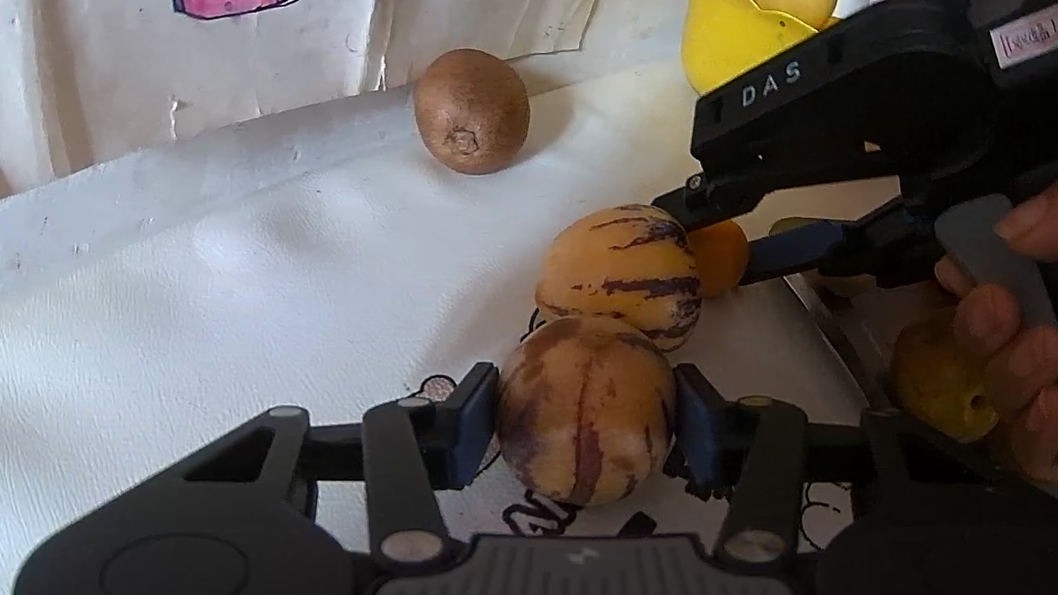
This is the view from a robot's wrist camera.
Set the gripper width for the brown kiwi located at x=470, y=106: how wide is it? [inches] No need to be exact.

approximately 2 inches

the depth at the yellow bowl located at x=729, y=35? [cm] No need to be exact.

approximately 36 centimetres

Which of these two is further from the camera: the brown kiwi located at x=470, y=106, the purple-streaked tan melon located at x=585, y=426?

the brown kiwi

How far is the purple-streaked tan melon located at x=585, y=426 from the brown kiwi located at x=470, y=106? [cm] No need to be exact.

approximately 16 centimetres

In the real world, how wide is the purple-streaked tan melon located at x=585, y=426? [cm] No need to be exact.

approximately 4 centimetres

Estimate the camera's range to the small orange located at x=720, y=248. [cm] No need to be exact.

approximately 22 centimetres

